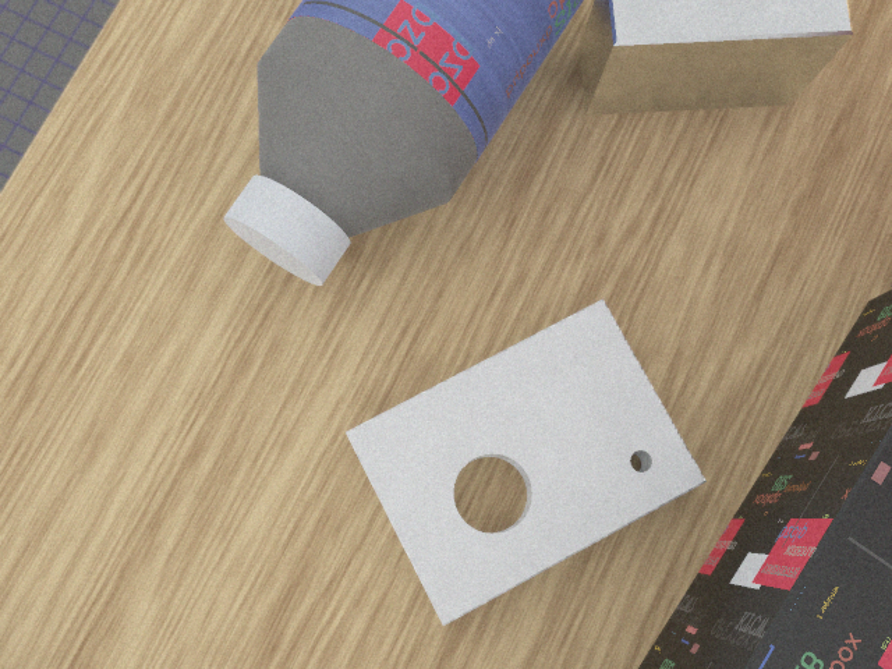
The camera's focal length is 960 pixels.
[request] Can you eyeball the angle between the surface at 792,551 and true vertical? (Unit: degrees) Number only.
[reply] 0
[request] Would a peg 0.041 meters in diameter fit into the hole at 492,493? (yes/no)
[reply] no
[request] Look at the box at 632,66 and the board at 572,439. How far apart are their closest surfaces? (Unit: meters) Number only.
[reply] 0.059
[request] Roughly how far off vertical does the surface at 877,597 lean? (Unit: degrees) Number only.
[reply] 90
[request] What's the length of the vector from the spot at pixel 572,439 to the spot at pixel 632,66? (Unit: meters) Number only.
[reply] 0.101
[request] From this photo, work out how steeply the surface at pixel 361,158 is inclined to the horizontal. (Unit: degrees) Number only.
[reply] 44
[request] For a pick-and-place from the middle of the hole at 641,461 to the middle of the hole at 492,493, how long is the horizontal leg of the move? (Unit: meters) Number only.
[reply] 0.041
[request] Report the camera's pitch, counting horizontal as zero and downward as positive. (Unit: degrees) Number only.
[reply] 79
